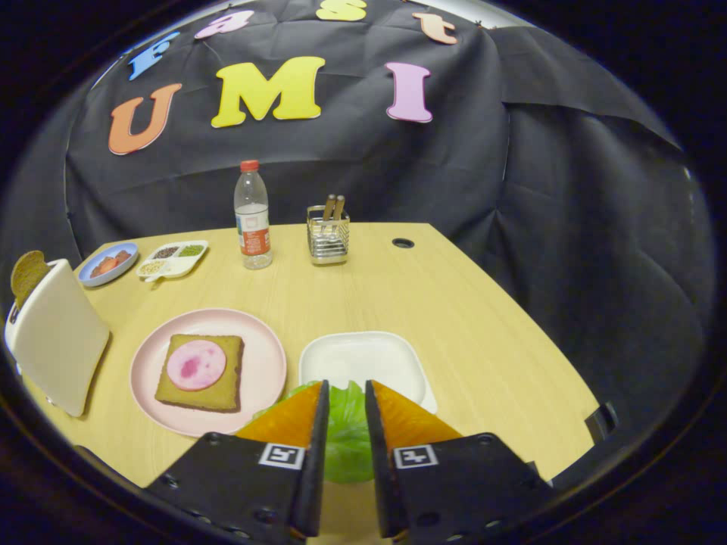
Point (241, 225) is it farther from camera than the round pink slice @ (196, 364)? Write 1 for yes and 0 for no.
1
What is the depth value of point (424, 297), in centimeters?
Approx. 41.1 cm
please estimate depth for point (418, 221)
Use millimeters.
Approx. 890 mm
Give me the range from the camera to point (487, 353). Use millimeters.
Approx. 297 mm
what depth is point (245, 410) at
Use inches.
Approx. 7.6 in
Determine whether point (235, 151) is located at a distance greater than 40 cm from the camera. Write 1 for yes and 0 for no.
1
